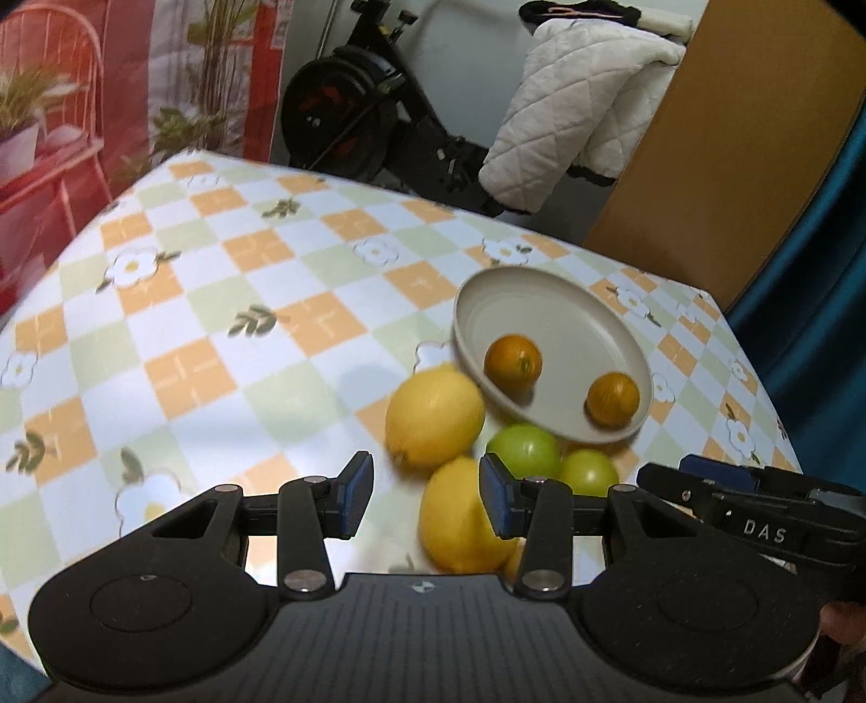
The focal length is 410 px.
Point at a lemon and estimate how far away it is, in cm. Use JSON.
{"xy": [434, 418], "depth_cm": 22.3}
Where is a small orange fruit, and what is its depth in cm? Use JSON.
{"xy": [512, 359], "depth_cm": 27.9}
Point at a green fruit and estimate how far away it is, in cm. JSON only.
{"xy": [527, 450], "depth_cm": 23.6}
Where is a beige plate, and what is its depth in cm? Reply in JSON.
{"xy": [582, 340], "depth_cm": 37.2}
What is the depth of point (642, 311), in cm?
46.2
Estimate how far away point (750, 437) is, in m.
0.367
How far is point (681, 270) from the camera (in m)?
0.625
